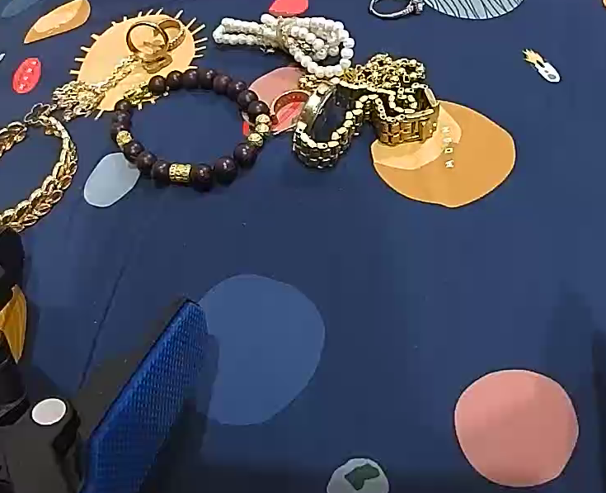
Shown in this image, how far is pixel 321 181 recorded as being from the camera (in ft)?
0.530

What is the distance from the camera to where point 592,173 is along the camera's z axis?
0.468 feet

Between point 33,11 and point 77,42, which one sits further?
point 33,11

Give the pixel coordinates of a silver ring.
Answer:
(394,3)

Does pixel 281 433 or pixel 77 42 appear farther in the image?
pixel 77 42

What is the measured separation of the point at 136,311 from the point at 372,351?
70 millimetres

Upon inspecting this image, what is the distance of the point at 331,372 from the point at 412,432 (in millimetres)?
25

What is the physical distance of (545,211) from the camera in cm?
13.9

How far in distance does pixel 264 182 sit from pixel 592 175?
0.348 ft

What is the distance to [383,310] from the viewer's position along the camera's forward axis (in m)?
0.134

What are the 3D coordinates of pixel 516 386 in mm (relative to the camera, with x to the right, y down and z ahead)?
(51, 36, 116)

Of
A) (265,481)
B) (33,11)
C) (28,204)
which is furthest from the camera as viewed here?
(33,11)

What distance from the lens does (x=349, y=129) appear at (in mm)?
162

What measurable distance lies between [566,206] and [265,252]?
0.299ft

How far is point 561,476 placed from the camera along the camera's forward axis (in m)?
0.102

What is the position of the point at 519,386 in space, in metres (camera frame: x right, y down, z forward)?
(0.052, 0.036, 0.116)

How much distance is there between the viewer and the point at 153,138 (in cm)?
18.8

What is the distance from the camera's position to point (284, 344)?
0.441 feet
